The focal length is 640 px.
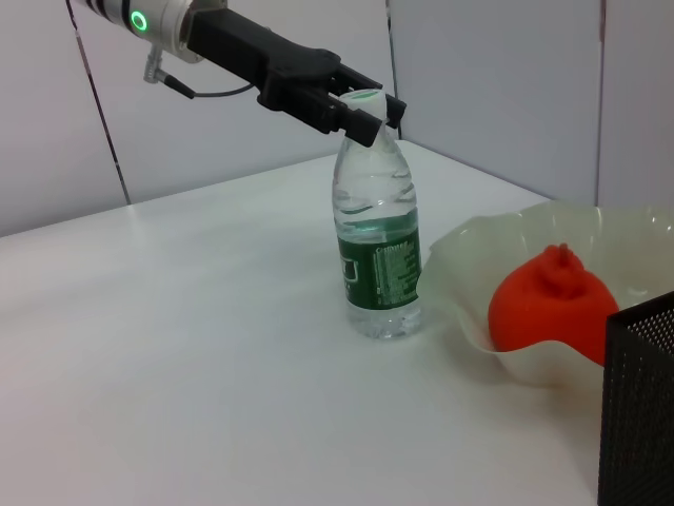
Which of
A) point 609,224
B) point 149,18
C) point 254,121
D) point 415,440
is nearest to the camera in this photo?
point 415,440

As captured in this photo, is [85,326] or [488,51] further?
[488,51]

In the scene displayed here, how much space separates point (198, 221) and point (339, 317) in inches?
11.84

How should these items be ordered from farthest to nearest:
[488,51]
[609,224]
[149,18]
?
[488,51] > [609,224] > [149,18]

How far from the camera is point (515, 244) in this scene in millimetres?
510

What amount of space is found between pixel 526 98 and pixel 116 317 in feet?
1.51

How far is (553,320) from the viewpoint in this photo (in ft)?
1.29

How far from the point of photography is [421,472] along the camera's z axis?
0.36m

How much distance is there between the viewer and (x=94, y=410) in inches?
17.55

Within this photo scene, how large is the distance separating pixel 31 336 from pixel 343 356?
0.921 ft

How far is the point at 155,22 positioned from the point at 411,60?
19.46 inches

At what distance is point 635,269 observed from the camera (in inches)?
19.30

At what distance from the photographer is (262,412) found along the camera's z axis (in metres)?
0.42

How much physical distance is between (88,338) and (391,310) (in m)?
0.26

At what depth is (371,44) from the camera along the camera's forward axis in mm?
896

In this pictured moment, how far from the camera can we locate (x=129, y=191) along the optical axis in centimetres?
85.2

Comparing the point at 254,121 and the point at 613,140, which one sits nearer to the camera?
the point at 613,140

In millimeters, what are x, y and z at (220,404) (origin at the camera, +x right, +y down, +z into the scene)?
(-84, 102, 434)

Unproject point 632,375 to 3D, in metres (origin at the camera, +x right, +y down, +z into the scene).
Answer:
(0.120, 0.051, 0.268)

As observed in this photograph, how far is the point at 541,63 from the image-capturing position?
632 mm

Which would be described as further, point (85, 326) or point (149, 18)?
point (85, 326)

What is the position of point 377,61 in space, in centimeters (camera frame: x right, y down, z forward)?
(4.8, -27.4, 90.9)

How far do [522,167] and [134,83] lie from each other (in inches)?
19.11
